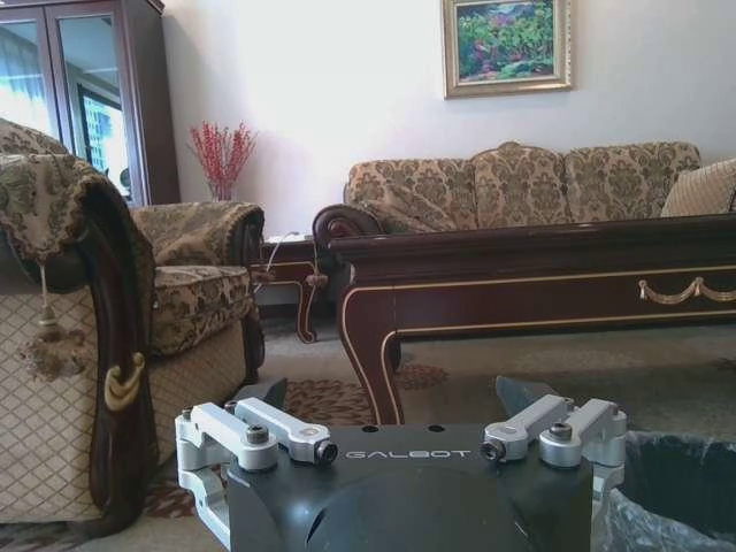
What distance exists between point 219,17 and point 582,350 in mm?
2920

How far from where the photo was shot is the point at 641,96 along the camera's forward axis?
2.861 metres

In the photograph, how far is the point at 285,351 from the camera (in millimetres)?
2125

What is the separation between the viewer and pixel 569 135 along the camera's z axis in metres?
2.908

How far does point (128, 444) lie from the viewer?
84.1 centimetres

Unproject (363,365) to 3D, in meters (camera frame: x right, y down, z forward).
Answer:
(-0.013, 0.175, 0.964)

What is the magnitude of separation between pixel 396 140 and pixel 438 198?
0.586 metres

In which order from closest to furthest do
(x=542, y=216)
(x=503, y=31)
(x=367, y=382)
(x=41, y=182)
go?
1. (x=41, y=182)
2. (x=367, y=382)
3. (x=542, y=216)
4. (x=503, y=31)

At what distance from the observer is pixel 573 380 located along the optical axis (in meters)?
1.486

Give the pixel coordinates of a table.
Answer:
(518, 277)

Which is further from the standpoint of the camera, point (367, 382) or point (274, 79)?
point (274, 79)

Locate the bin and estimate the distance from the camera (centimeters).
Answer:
(673, 484), 52.5 centimeters

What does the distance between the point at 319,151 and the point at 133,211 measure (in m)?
1.583

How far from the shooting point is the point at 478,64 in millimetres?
2880

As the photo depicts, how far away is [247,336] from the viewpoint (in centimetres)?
160.1

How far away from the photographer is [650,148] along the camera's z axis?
8.562ft

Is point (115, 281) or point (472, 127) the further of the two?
point (472, 127)

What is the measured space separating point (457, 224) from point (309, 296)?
36.71 inches

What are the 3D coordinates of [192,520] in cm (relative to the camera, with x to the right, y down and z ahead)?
(-33.7, 45.1, 85.4)
